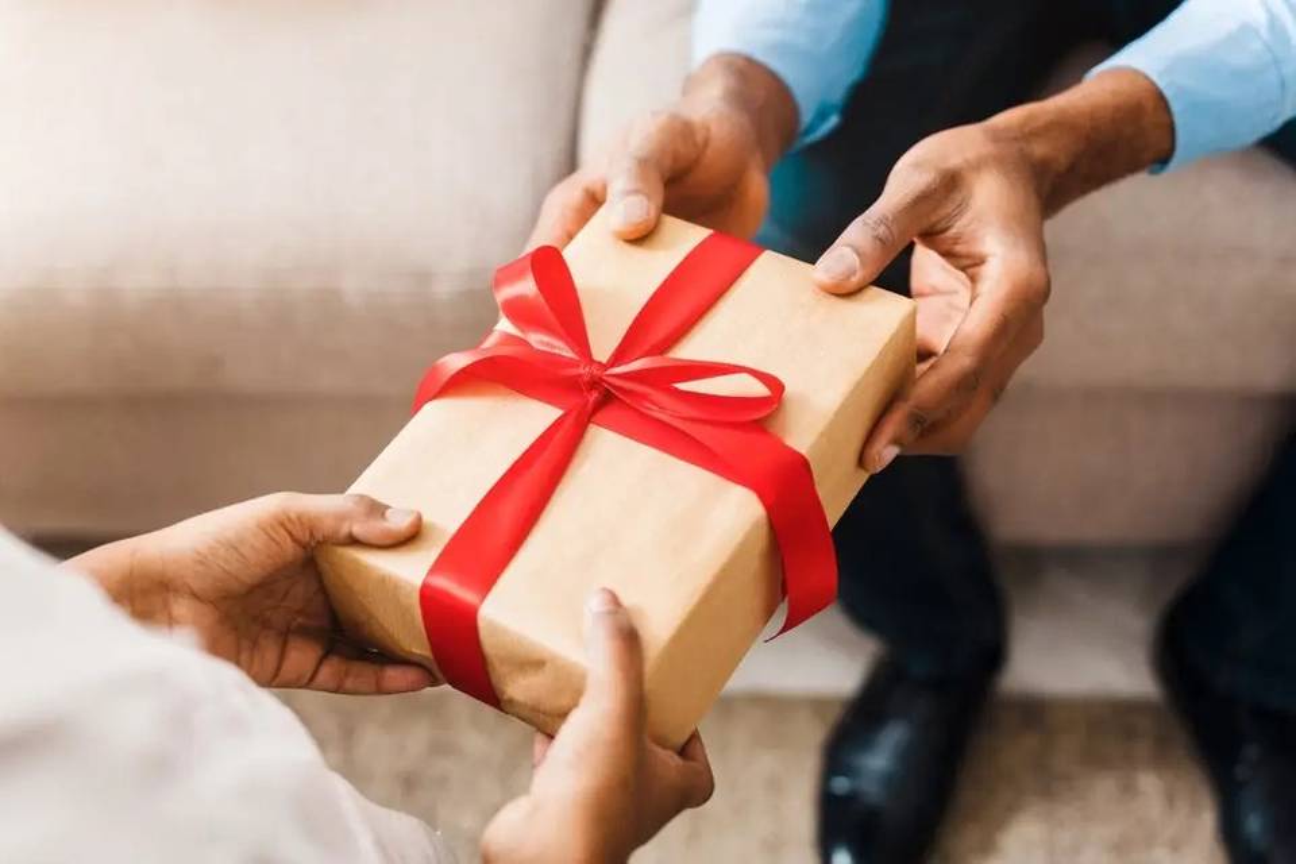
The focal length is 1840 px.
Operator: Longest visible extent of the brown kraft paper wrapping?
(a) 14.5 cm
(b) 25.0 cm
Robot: (b)
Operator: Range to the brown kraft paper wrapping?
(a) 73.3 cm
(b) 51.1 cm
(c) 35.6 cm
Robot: (a)
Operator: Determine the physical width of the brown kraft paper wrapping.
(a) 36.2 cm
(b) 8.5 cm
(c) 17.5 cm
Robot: (c)
